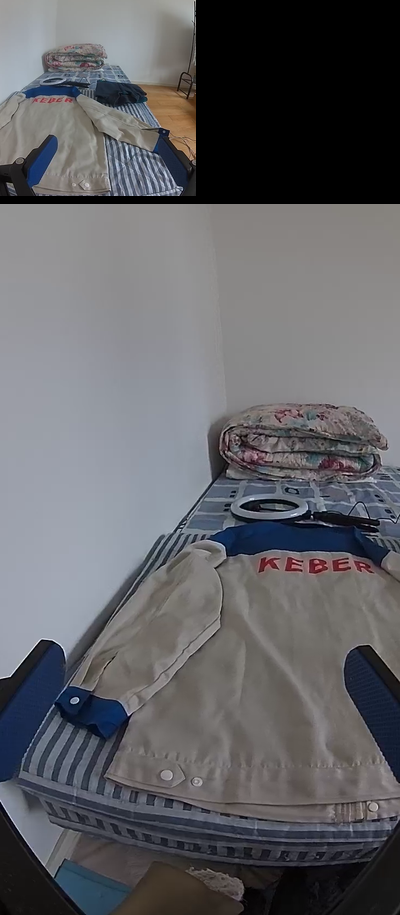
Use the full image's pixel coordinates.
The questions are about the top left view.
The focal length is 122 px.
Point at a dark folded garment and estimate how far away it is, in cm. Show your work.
Pixel: (119, 94)
Endpoints: (95, 91), (147, 98)
Size in pixels = sqrt((147 - 95)^2 + (98 - 91)^2) = 52 px
Actual size ≈ 33.5 cm
Distance from the camera = focal length * actual size / size in pixels = 122 * 33.5 / 52 = 78.6 cm
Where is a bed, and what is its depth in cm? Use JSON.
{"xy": [135, 161], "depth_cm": 36.0}
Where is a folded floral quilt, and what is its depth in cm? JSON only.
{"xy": [76, 57], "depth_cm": 134.9}
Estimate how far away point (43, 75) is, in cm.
125.6
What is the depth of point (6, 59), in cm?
66.4
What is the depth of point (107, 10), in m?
1.493
